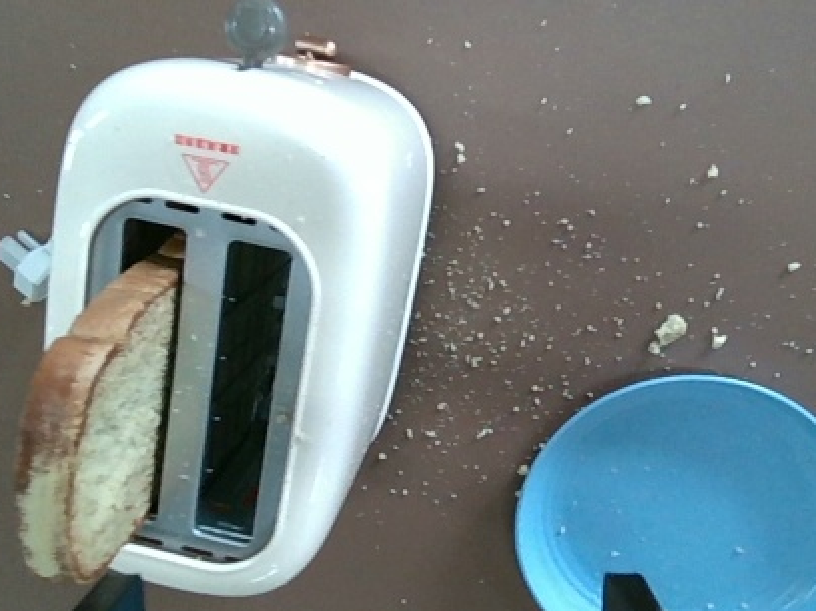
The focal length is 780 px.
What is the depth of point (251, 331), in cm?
32.3
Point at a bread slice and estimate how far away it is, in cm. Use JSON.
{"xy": [95, 399], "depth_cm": 24.7}
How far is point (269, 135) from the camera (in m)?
0.274
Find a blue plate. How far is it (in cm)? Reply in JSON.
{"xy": [702, 483], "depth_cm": 45.8}
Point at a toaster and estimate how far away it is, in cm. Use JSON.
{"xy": [287, 167], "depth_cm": 27.6}
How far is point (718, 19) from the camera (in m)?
0.396
